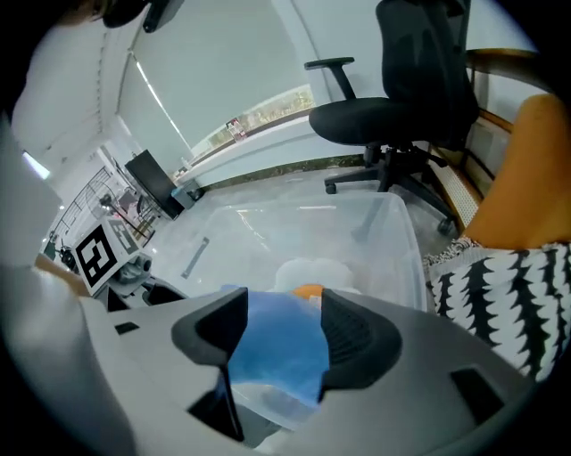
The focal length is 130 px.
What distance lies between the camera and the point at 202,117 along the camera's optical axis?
108.3 cm

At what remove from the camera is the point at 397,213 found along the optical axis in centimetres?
23.2

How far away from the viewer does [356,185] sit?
27.97 inches

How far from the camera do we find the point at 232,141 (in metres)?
1.307

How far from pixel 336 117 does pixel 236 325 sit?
0.423 metres

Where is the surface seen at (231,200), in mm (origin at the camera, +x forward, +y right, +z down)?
(1254, -533, -241)

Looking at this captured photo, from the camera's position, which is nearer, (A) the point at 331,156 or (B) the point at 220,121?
(A) the point at 331,156

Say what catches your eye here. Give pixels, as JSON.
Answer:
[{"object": "office chair", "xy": [401, 98]}, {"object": "star", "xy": [276, 351]}, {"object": "flower", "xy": [312, 272]}]

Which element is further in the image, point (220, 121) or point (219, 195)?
point (219, 195)

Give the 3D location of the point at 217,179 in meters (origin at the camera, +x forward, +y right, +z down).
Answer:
(1.544, -0.868, -0.582)

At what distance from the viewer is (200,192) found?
1800 mm

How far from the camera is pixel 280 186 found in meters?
1.050

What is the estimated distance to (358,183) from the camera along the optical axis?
0.714 m

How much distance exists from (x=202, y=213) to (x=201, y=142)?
3.045ft

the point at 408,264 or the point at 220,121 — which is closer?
the point at 408,264

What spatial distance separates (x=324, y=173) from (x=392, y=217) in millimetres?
775

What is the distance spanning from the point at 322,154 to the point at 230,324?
105.5 cm

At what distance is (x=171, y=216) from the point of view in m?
1.670
